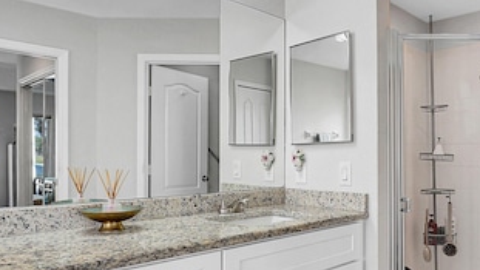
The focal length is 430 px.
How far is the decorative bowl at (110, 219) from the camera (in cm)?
165.5
